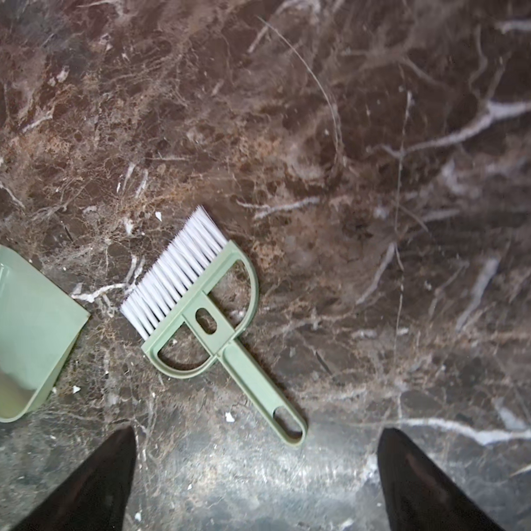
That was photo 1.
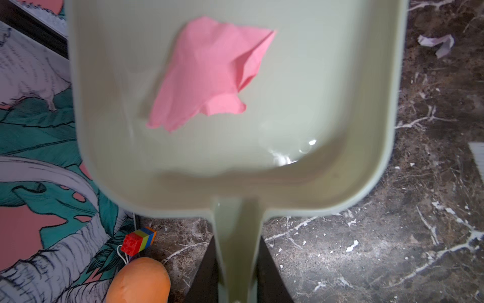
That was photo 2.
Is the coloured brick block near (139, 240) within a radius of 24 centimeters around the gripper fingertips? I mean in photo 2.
no

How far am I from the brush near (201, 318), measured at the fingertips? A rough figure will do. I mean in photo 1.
14 centimeters away.

